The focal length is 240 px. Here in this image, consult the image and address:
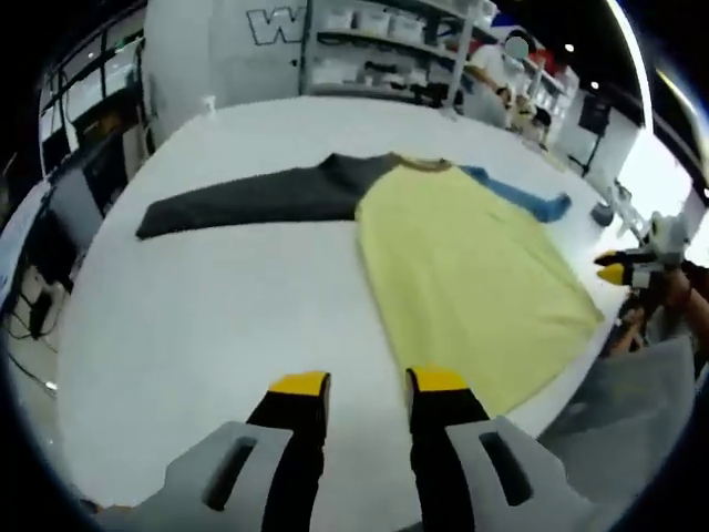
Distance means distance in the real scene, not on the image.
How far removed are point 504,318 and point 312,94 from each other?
8.077 ft

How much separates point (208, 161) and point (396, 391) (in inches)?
19.23

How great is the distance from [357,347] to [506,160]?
0.787 metres

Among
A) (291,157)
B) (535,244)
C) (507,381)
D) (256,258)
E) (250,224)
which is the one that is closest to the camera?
(507,381)

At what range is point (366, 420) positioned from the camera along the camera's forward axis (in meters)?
0.144

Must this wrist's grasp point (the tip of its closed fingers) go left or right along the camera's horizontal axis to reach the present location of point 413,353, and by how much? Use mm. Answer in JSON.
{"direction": "right", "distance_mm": 48}

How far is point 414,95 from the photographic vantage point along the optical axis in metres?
1.880

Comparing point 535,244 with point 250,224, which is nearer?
point 250,224

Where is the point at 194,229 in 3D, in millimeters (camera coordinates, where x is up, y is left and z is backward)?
(44, 208, -241)

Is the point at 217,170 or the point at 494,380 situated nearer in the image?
the point at 494,380

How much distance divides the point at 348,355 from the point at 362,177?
0.262 m

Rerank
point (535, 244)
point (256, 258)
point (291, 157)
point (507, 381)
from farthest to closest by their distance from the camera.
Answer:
point (291, 157)
point (535, 244)
point (256, 258)
point (507, 381)

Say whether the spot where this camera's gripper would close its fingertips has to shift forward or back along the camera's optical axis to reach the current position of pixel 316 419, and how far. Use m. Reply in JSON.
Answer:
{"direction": "back", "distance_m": 0.057}

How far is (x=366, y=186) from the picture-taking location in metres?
0.326

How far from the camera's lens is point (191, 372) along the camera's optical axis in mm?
141

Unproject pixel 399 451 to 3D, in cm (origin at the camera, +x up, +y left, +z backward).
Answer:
(-13.5, -2.9, -12.9)

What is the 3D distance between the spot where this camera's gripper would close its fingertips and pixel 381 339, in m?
0.069

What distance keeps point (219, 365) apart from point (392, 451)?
0.148 m

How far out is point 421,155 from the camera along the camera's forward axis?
1.518ft

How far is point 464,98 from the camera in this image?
1.087 metres

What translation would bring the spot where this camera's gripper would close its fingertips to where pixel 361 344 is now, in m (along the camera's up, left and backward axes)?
(-0.014, -0.004, -0.061)

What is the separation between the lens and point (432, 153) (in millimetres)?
486

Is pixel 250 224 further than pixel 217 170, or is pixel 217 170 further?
pixel 217 170

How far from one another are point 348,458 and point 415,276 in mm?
179

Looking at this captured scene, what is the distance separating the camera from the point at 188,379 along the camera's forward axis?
0.448 feet

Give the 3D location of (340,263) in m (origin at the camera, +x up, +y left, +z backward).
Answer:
(0.002, 0.019, -0.237)

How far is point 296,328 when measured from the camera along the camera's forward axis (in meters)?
0.186
